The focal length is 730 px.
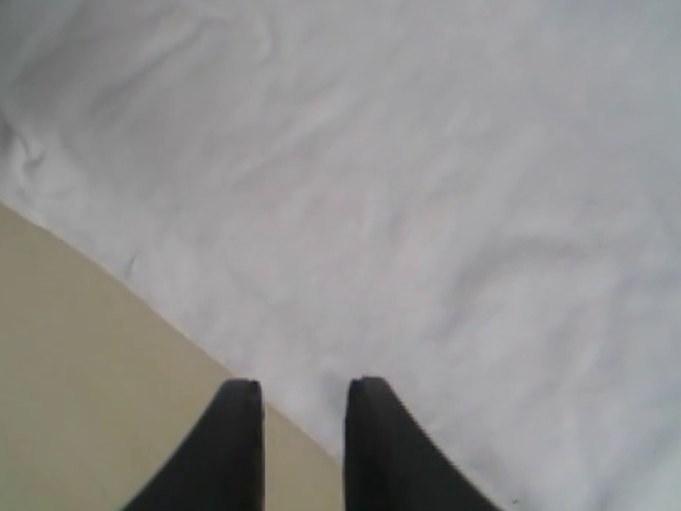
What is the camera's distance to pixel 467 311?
7.64 inches

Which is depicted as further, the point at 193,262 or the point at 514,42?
the point at 193,262

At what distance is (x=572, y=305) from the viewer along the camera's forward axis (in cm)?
18.7

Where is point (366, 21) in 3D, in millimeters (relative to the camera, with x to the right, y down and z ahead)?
(7, -61, 191)

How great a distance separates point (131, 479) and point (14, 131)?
11.4cm

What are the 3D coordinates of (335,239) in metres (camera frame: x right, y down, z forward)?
(-0.001, -0.004, 0.200)

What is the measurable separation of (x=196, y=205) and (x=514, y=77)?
3.68 inches

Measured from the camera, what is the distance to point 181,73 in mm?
205

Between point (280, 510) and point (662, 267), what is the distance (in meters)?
0.123

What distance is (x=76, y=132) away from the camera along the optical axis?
0.708 ft

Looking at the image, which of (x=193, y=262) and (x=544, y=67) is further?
(x=193, y=262)

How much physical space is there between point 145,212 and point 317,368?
6.8 centimetres

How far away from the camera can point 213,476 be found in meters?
0.086

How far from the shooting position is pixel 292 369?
8.20 inches

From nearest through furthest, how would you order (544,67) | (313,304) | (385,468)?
(385,468) < (544,67) < (313,304)

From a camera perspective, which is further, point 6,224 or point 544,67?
point 6,224

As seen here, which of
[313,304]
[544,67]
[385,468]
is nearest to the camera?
[385,468]

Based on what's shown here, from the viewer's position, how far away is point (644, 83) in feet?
0.580

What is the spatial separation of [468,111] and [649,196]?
0.155ft

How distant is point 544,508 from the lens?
19.5 cm

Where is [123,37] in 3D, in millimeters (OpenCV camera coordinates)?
(-63, -63, 208)

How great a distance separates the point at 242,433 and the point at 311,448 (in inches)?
4.63

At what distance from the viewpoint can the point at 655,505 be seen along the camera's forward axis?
0.618ft
